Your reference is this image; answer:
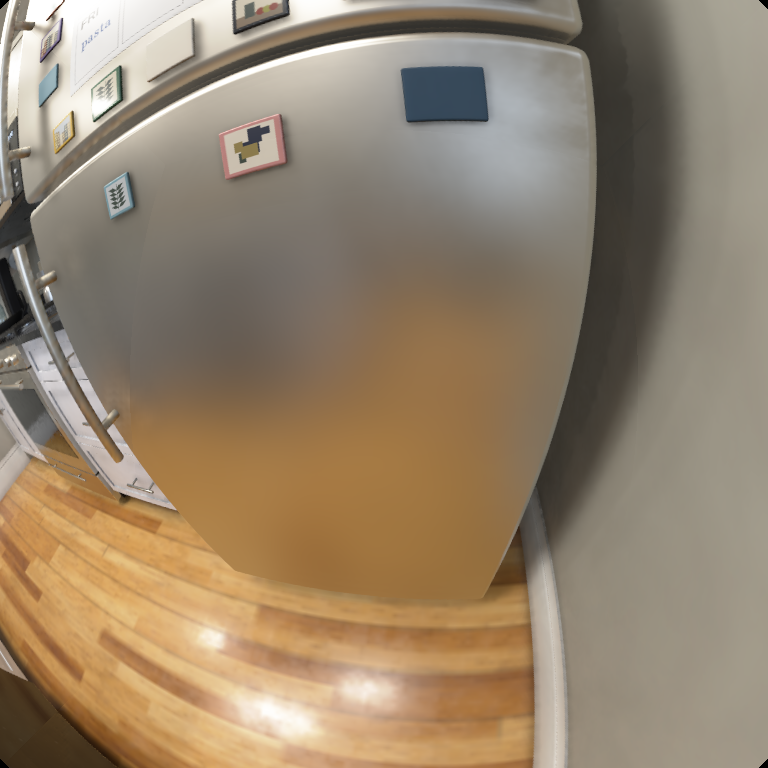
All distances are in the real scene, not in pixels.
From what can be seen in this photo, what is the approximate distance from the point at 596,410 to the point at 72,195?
913 mm

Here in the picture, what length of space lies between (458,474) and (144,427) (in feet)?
1.672

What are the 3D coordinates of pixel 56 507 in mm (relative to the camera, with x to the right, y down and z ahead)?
(-1851, 698, 1052)

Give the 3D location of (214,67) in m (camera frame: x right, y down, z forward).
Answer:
(-0.153, -0.286, 0.161)

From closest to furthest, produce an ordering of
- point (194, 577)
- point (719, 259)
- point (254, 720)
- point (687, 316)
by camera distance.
point (719, 259) → point (687, 316) → point (254, 720) → point (194, 577)

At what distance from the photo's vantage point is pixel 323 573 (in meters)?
0.674

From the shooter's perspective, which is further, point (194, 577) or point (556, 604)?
point (194, 577)

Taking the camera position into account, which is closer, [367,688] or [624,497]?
[624,497]

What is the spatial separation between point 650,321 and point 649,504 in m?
0.264

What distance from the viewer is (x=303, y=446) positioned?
0.404 metres

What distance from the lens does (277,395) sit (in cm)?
35.9

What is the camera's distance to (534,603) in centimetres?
69.7

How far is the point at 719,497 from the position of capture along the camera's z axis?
19.7 cm

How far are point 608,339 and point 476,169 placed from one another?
17.32 inches

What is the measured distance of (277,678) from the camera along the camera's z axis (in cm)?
60.6

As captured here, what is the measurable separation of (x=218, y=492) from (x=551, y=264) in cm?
60.6

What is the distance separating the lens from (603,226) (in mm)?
440

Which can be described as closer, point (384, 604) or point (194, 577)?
point (384, 604)

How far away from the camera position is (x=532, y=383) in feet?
1.015

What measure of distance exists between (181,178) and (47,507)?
2149 millimetres

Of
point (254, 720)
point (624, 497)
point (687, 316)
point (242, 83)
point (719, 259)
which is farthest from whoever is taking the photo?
point (254, 720)

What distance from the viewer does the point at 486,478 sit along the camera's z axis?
401 mm

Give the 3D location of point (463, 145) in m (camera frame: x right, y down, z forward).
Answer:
(0.061, -0.182, 0.195)
